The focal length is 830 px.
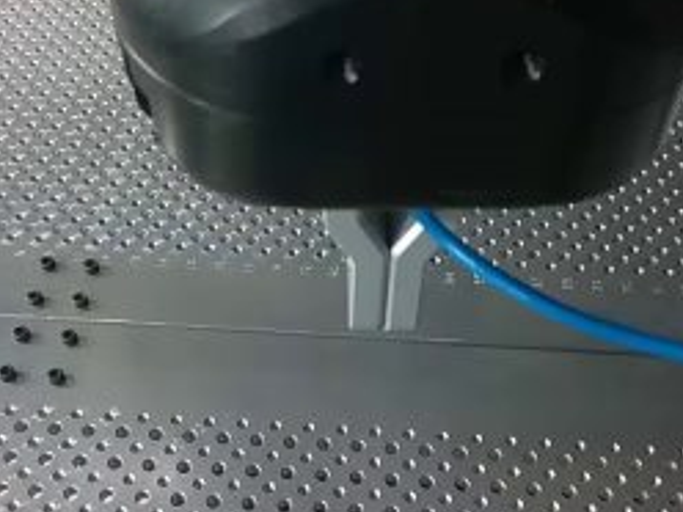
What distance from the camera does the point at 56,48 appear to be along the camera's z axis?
73.7 centimetres

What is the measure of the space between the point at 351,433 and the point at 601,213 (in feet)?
0.865

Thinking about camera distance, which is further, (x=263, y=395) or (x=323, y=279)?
(x=323, y=279)

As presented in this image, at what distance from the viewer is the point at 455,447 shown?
19.30 inches

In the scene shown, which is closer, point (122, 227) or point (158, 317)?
point (158, 317)

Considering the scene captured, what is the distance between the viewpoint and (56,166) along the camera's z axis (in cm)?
63.8

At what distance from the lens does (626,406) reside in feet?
1.685

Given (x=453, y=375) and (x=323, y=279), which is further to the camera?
(x=323, y=279)

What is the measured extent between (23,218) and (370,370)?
277 millimetres

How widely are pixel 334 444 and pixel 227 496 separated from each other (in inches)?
2.72

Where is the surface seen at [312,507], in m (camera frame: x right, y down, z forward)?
(-0.016, 0.141, 0.462)

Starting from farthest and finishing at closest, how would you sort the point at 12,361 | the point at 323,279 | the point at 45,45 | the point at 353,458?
the point at 45,45
the point at 323,279
the point at 12,361
the point at 353,458

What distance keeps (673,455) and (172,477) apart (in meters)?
0.291

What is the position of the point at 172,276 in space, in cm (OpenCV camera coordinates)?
(-11.6, 1.4, 56.9)

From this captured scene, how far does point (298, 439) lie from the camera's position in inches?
19.30

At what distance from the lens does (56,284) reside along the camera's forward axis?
0.560m

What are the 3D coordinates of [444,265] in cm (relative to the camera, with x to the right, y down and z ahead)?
(7.2, 0.7, 58.5)

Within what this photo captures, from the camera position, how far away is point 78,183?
626 millimetres

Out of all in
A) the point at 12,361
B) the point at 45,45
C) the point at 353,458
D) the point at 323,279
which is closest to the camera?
the point at 353,458

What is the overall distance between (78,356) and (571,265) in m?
0.337

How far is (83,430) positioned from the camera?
48.8 cm

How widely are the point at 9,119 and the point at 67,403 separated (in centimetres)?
28.1

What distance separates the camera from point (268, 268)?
1.893 feet
